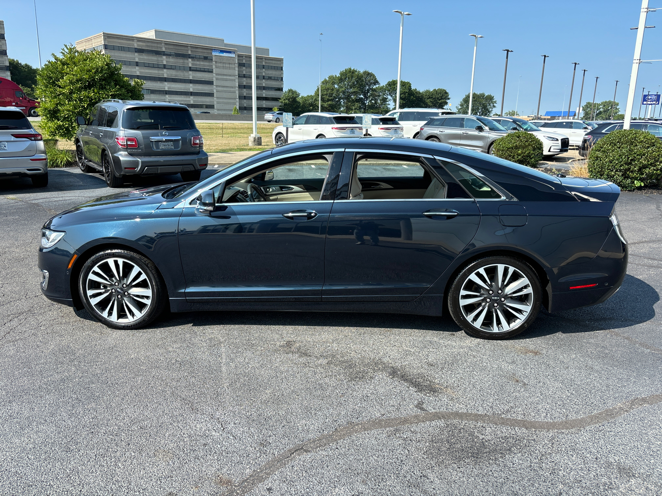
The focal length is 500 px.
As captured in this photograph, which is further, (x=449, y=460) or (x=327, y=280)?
(x=327, y=280)

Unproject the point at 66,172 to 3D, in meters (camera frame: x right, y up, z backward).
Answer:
(-7.49, 2.13, -14.08)

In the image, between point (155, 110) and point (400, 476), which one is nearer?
point (400, 476)

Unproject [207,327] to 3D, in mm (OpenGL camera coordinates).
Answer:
(-1071, -689, -4328)

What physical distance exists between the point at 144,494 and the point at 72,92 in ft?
54.5

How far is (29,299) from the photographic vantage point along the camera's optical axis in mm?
4949

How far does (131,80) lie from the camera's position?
1969cm

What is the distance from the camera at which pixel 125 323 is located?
423 cm

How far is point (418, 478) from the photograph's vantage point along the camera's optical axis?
8.20ft

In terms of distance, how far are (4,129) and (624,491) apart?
12.0m

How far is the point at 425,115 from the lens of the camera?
24797mm

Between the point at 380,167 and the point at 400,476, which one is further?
the point at 380,167

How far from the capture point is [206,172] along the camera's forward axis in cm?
1489

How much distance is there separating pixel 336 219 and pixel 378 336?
3.49 feet

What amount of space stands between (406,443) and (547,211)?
7.26 ft

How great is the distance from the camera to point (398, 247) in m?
3.92

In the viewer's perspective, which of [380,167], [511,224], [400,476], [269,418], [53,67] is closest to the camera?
[400,476]

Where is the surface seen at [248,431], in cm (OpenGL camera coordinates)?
(-47, -106, -287)

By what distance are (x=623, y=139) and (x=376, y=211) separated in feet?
36.3

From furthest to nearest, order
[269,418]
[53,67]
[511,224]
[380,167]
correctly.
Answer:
1. [53,67]
2. [380,167]
3. [511,224]
4. [269,418]

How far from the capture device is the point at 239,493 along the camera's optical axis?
2396 mm

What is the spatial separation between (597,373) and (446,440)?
1.46 metres

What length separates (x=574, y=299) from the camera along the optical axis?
401 cm
